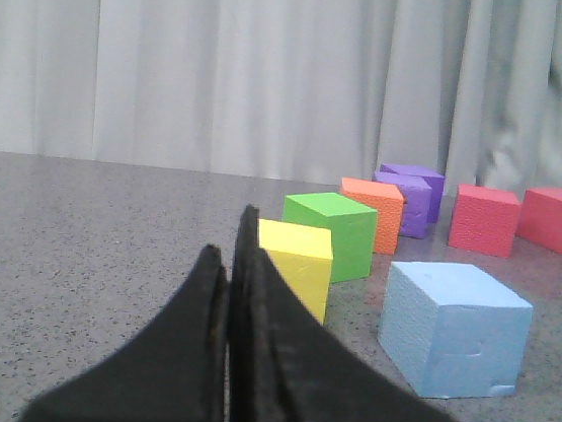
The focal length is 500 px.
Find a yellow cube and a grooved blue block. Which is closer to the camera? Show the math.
Yellow cube: at (300, 250), depth: about 32.9 cm
Grooved blue block: at (453, 326), depth: about 28.4 cm
Depths: 28.4 < 32.9
Closer to the camera: grooved blue block
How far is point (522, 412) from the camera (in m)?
0.287
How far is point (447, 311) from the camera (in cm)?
28.1
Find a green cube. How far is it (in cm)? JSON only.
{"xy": [351, 221], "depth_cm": 42.5}
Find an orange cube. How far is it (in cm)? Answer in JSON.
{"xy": [378, 196], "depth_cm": 50.0}
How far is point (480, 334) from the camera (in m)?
0.288
